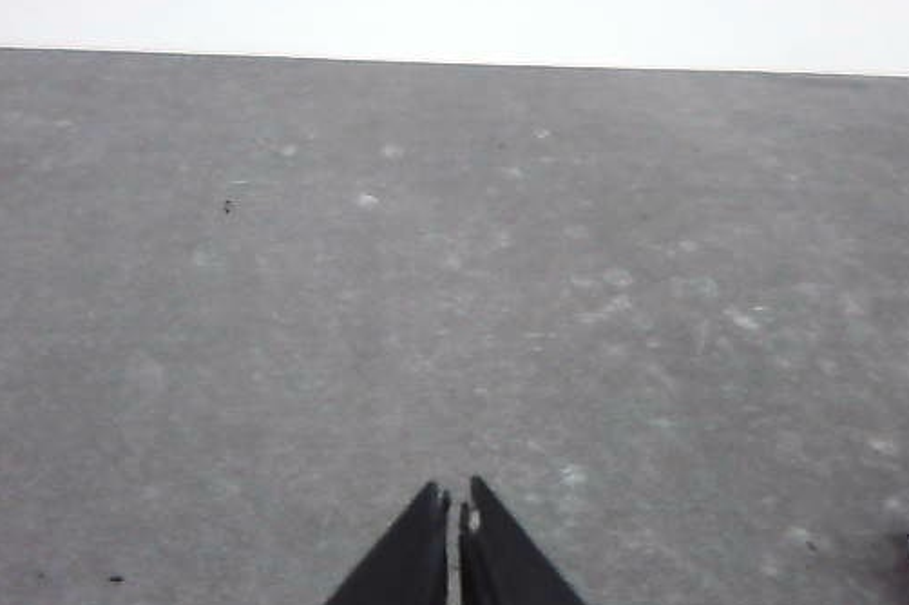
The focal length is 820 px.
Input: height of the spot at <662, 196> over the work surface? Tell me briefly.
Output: It's 0.0 centimetres up.
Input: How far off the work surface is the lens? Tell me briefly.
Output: The camera is at 20.9 centimetres.
